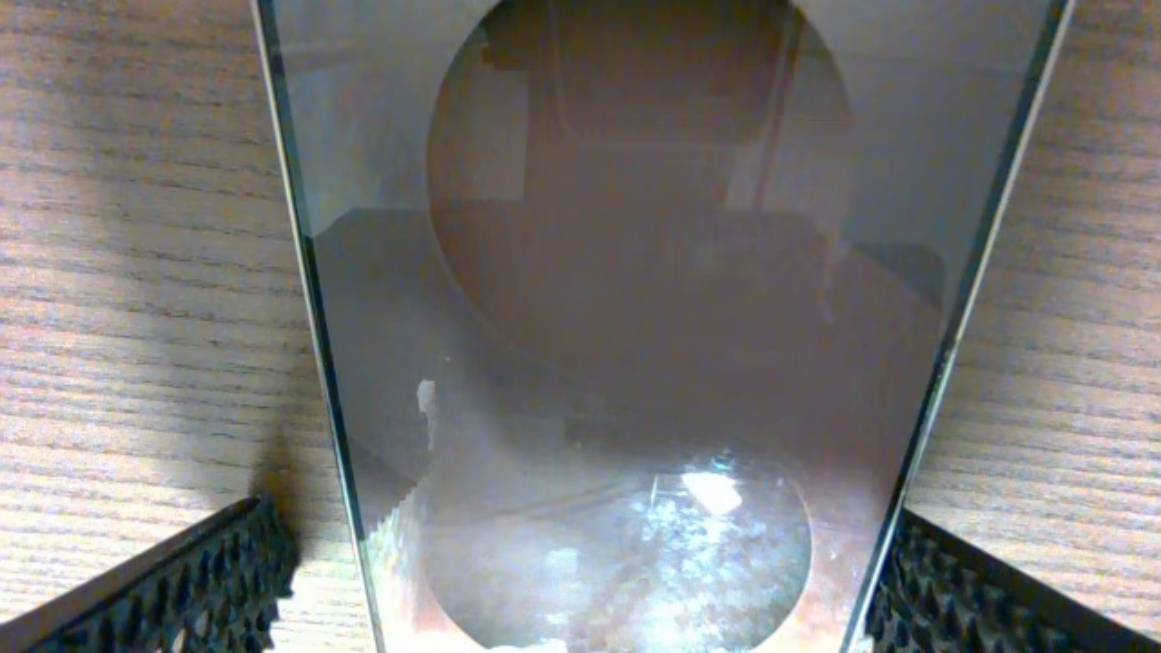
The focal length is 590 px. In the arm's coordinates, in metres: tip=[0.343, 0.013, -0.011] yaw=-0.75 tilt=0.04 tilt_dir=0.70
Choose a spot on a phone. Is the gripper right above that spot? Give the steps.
Phone: at (646, 202)
Going straight down, the gripper lands at: (579, 536)
Gap right in the image ≈ 0.007 m
Gap up in the image ≈ 0.056 m
Image right, in the arm's axes = (cos(yaw), sin(yaw)) = (cos(-0.75), sin(-0.75)) = (0.732, -0.682)
Image up, in the arm's axes = (-sin(yaw), cos(yaw)) = (0.682, 0.732)
Move = gap right × image right + gap up × image up = 0.007 × (0.732, -0.682) + 0.056 × (0.682, 0.732) = (0.043, 0.036) m
Goal = tip + move = (0.343, 0.013) + (0.043, 0.036) = (0.386, 0.049) m
Distance to move = √(0.043² + 0.036²) = 0.056 m
Lined up (within 0.02 m)? 0.056 ≥ 0.02, so no
